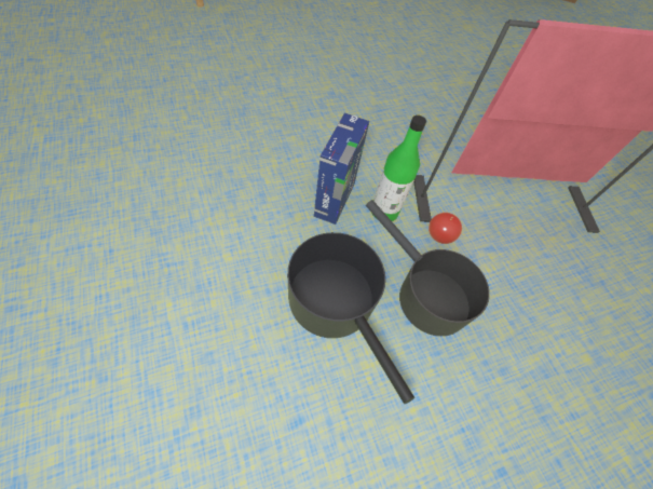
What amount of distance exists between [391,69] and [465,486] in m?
1.26

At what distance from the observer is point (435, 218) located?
91.3 centimetres

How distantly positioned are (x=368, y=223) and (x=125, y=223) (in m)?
0.60

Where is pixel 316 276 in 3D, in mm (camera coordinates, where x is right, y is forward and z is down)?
(-22, 860, 75)

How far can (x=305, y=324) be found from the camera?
76.5cm

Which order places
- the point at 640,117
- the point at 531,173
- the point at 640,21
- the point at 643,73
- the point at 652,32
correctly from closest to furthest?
the point at 652,32 → the point at 643,73 → the point at 640,117 → the point at 531,173 → the point at 640,21

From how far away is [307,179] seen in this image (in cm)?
101.9

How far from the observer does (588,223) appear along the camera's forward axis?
3.325 ft

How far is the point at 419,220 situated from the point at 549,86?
0.41 meters

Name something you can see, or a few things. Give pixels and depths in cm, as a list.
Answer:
- pot (438, 285): 87.8 cm
- box (339, 167): 77.7 cm
- bottle (399, 171): 80.7 cm

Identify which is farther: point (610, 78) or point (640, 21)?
point (640, 21)

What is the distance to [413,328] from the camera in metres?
0.82

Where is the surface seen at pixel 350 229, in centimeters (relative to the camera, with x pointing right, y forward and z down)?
(6.2, 94.5, -3.9)

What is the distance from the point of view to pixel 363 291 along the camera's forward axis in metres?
0.85

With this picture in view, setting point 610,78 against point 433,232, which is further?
point 433,232

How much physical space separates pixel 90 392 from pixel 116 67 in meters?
1.03

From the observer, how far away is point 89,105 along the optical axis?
1094mm

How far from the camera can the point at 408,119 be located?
1.20 meters
